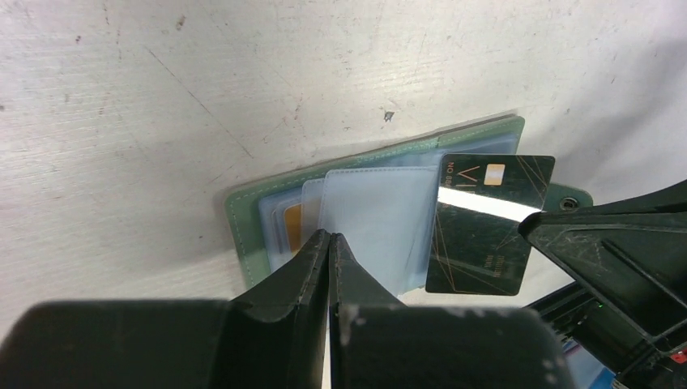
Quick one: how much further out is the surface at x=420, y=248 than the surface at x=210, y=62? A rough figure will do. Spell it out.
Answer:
four inches
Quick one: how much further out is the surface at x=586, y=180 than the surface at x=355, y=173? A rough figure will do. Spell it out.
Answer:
four inches
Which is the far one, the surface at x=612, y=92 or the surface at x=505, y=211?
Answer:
the surface at x=612, y=92
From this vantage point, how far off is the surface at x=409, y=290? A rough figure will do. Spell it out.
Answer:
nine inches
